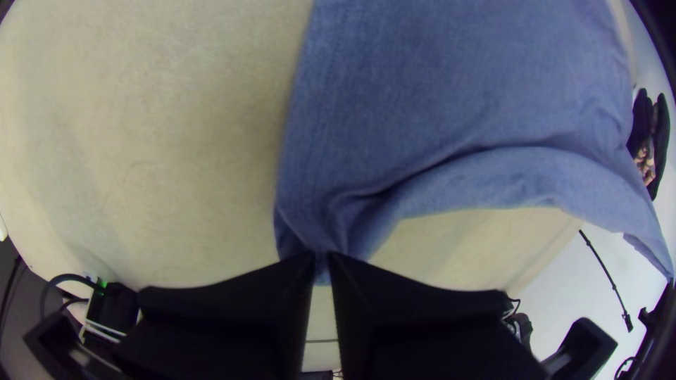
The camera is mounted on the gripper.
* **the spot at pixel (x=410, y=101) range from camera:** 4.6 inches
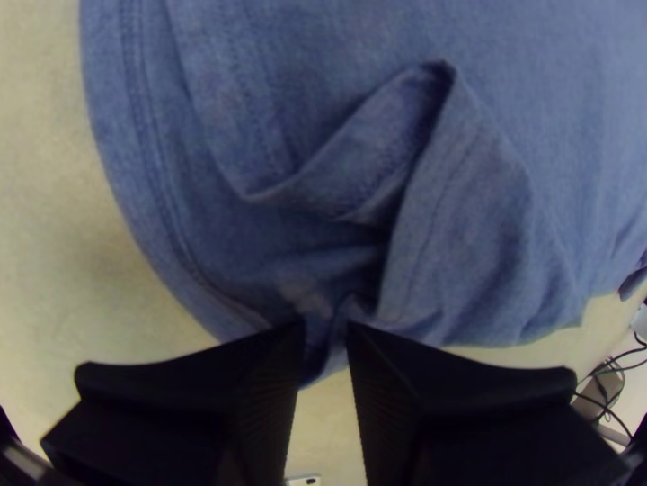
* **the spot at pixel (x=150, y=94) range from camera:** 2.7 inches
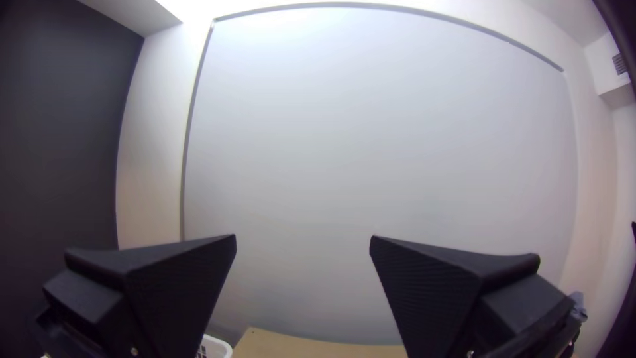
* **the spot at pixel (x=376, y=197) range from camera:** 27.1 inches
